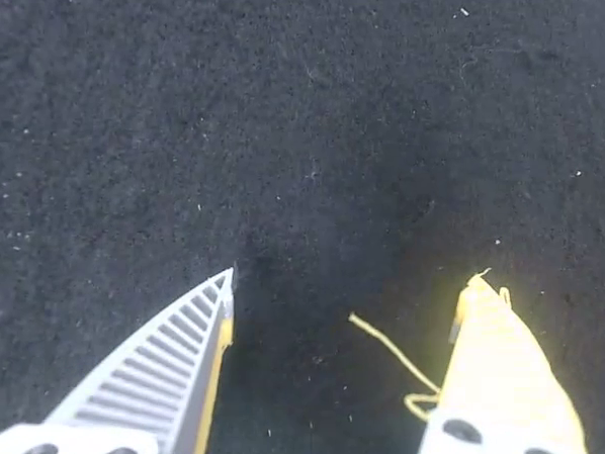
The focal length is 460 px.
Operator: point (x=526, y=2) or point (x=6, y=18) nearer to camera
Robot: point (x=6, y=18)
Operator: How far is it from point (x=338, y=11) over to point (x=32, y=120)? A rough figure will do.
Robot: 117 millimeters
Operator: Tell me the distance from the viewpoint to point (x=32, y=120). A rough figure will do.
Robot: 142 millimeters
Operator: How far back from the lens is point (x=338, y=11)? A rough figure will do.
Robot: 180 millimeters
